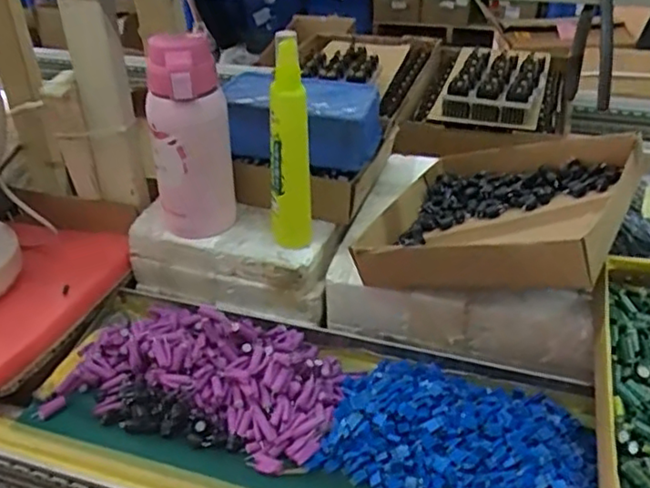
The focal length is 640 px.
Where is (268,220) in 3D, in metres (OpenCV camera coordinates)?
(-0.061, -0.025, 0.689)

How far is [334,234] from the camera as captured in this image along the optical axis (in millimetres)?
712

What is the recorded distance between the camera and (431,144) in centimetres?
90.2

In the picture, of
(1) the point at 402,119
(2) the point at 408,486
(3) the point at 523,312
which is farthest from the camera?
(1) the point at 402,119

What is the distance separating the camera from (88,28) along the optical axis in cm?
64.8

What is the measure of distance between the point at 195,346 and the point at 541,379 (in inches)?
12.24

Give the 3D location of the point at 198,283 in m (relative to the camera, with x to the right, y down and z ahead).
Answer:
(-0.138, 0.043, 0.700)

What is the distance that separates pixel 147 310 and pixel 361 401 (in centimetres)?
25.5

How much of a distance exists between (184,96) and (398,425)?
34.7 cm

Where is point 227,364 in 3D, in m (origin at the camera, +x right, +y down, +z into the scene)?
(-0.086, 0.106, 0.566)

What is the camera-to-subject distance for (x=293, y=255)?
2.156 feet

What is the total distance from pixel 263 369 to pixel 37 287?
288mm

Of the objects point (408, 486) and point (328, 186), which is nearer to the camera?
point (408, 486)

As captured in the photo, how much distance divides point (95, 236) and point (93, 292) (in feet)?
0.320

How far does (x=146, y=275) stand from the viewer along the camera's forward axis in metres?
0.719

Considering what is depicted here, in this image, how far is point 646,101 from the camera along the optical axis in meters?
1.152

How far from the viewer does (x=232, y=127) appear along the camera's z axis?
0.713m

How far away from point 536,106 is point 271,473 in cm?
67.1

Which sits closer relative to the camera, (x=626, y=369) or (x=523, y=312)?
(x=626, y=369)

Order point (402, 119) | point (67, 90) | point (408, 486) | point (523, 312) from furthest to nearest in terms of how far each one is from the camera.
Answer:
1. point (402, 119)
2. point (67, 90)
3. point (523, 312)
4. point (408, 486)

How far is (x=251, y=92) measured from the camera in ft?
2.490

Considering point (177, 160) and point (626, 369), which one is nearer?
point (626, 369)

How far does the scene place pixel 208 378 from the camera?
0.564 metres
